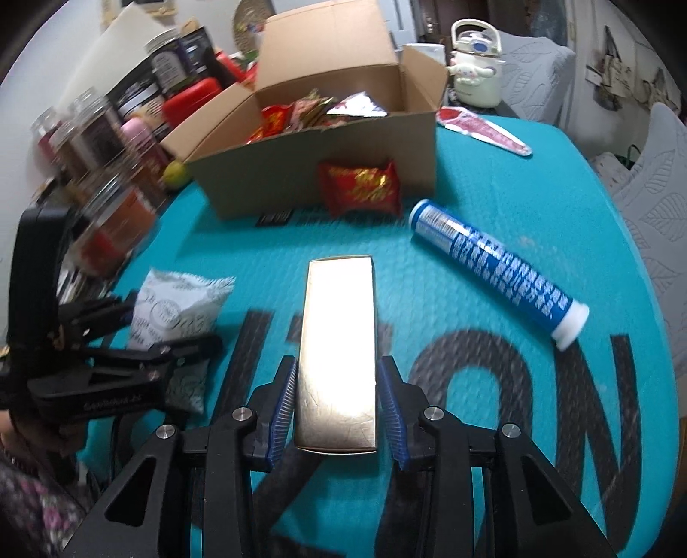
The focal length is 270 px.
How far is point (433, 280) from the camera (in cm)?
17.7
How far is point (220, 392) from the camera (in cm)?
16.2
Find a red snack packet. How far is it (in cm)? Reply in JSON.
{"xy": [368, 189], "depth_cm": 19.3}
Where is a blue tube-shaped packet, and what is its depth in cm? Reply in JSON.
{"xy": [563, 316], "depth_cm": 11.8}
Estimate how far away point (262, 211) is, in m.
0.258
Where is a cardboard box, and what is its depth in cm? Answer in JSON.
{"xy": [335, 419], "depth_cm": 10.3}
